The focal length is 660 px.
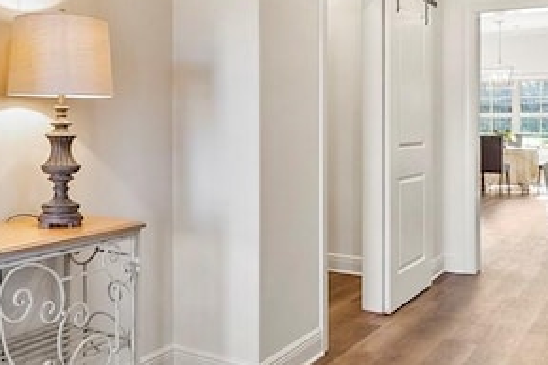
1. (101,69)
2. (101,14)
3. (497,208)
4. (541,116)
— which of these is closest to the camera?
(101,69)

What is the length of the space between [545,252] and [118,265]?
4.59 metres

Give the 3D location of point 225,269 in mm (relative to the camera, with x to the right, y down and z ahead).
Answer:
(-213, 363, 2870)

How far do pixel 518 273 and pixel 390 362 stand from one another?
2335 millimetres

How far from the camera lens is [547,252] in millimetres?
6115

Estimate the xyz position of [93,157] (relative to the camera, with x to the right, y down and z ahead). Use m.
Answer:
(-0.70, -0.10, 2.50)

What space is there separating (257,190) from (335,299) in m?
1.84

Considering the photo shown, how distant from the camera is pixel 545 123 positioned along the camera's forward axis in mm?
11852

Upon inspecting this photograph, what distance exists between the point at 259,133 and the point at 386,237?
161 cm

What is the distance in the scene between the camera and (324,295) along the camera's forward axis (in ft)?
11.2

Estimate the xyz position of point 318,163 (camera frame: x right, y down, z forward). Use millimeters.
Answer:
(210, -101, 3315)

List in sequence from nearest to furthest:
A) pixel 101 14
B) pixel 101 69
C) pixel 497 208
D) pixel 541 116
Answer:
pixel 101 69, pixel 101 14, pixel 497 208, pixel 541 116

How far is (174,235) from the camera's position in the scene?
2.97 m

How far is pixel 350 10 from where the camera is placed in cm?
490

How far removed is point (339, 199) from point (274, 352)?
2.33 meters

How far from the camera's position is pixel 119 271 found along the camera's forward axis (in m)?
2.62

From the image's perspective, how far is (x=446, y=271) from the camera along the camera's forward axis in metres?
5.31

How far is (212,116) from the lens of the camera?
9.32ft

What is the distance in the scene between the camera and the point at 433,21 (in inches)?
195

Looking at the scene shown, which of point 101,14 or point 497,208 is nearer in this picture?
point 101,14

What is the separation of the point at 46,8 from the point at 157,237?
110 cm

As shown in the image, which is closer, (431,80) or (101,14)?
(101,14)

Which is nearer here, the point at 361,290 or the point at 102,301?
the point at 102,301
